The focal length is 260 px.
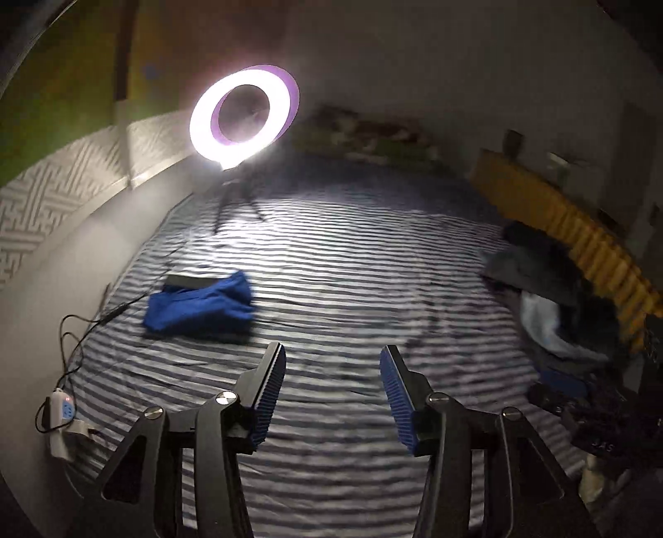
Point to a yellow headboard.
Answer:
(571, 231)

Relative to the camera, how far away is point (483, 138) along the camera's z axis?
5.343ft

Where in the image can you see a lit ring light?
(245,116)

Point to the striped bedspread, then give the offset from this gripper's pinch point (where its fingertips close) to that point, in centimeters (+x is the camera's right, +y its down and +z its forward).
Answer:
(352, 269), offset (4.9, -6.0, 45.7)

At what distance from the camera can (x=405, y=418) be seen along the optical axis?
79 millimetres

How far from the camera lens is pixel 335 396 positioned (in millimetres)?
352

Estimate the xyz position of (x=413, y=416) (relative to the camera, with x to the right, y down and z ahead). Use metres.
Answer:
(0.027, 0.045, 0.073)

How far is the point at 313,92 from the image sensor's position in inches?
60.64

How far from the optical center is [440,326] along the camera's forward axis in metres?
0.47

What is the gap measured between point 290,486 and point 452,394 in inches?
11.18

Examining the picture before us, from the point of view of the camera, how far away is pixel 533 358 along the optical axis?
389mm

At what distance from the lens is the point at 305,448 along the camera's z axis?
28.6 centimetres

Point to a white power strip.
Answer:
(62,418)

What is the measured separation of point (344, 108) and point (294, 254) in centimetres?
161.4

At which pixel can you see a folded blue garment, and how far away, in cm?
[199, 304], 40.8 cm

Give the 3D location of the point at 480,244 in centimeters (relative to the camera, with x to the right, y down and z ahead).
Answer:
(50.1, -12.3, 75.3)

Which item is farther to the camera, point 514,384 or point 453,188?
point 453,188

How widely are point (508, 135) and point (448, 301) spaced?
1.33 metres

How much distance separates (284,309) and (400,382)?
0.40 meters

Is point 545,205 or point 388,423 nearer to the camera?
point 388,423

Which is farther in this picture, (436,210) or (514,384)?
(436,210)

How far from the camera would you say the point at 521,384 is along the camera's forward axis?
1.182 feet
